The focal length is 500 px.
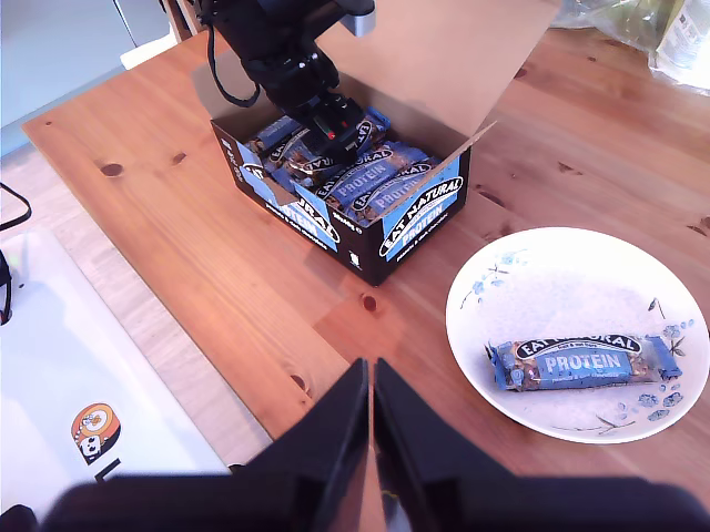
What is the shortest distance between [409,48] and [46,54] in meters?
2.026

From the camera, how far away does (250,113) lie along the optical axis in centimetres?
55.4

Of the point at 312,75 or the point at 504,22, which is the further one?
the point at 504,22

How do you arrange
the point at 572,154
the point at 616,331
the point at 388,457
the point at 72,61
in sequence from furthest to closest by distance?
the point at 72,61
the point at 572,154
the point at 616,331
the point at 388,457

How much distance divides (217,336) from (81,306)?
138 millimetres

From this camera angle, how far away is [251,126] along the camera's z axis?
564mm

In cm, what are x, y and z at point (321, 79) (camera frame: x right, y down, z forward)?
(-3.5, -16.0, 42.4)

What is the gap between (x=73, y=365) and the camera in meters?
0.443

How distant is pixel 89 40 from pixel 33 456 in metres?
2.086

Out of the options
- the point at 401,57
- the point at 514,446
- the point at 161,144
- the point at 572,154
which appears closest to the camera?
the point at 514,446

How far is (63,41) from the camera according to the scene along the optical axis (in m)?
1.954

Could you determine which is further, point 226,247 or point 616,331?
point 226,247

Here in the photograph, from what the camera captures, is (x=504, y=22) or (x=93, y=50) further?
(x=93, y=50)

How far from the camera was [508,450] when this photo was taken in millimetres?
377

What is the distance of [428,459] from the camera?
82mm

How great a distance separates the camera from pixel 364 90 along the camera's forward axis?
1.755ft

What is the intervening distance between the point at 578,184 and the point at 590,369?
234 millimetres

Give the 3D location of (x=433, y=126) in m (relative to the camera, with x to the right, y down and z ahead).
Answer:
(0.069, -0.138, 0.490)

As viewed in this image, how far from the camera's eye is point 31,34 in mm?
1887

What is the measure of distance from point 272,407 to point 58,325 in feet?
0.739

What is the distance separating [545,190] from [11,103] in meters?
2.249

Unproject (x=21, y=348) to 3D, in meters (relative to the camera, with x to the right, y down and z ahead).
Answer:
(-0.312, 0.073, 0.461)

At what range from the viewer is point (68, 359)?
447mm
